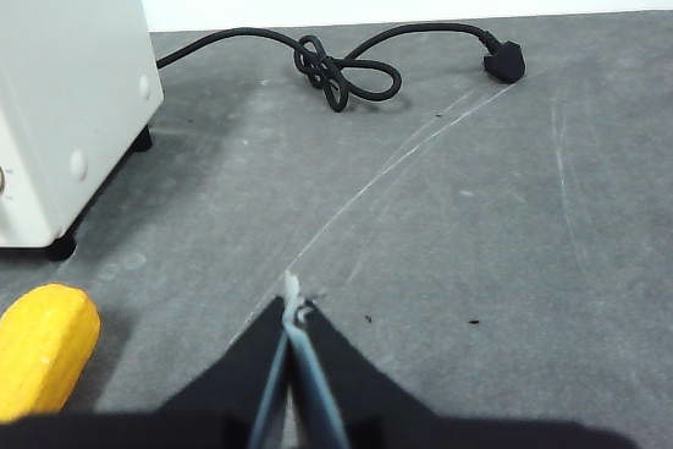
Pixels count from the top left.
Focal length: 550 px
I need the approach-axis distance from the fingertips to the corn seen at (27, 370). 75 millimetres
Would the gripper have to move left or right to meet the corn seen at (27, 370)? Left
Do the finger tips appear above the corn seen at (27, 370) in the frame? Yes
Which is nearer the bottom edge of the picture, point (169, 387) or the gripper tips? Point (169, 387)
